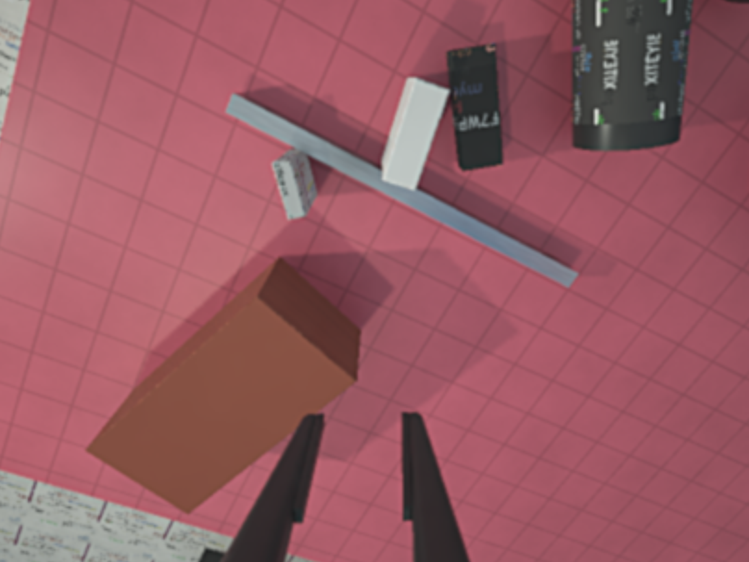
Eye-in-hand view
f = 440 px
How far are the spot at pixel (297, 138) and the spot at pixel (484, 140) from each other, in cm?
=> 11
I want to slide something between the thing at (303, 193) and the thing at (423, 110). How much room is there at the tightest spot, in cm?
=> 5
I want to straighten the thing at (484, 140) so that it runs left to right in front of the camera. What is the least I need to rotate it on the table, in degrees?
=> 80
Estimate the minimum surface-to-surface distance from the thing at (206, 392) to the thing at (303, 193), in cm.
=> 5
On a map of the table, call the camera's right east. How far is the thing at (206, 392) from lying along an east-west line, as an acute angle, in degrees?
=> 43
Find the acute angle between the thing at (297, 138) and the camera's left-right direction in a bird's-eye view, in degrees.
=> 27
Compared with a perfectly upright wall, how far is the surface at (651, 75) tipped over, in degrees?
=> 86
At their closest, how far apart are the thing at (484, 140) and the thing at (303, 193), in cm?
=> 10
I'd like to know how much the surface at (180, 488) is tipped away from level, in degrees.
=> 0
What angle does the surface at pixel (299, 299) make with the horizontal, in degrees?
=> 90
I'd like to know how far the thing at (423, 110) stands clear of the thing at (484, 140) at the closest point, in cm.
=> 1
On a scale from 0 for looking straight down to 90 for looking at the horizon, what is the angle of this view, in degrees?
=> 25
